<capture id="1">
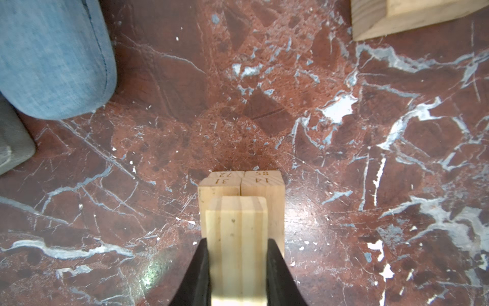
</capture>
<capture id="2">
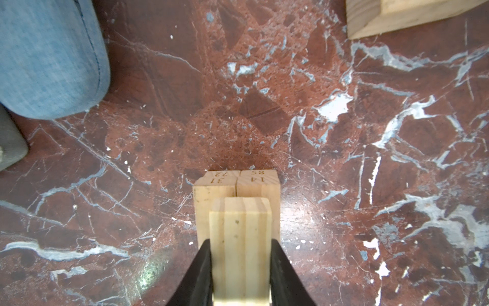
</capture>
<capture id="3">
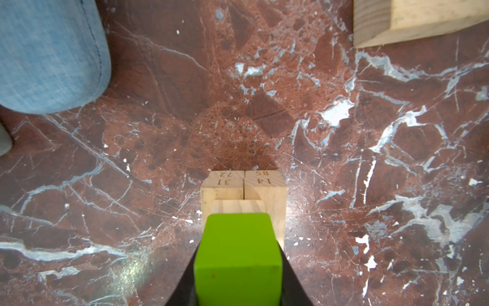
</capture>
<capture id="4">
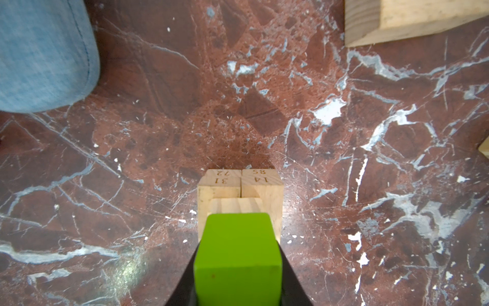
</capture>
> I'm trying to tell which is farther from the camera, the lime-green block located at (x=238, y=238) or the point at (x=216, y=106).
point at (x=216, y=106)
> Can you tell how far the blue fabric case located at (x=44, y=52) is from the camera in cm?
7.7
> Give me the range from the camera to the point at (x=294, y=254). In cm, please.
14.4
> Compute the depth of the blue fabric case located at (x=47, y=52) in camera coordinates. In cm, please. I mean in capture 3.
7.8
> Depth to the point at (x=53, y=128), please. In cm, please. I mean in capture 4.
11.6
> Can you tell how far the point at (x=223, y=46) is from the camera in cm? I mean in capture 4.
10.7
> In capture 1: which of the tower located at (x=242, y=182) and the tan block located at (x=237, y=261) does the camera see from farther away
tower
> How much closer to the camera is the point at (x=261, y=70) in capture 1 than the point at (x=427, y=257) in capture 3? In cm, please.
3.2
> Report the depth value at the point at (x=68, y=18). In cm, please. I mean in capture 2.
8.6
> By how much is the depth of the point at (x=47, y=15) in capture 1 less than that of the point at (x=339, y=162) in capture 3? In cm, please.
4.3
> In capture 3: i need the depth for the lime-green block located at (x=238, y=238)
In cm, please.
6.8
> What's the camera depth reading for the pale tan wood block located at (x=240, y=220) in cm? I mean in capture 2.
7.9
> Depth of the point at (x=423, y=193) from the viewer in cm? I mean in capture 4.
13.4
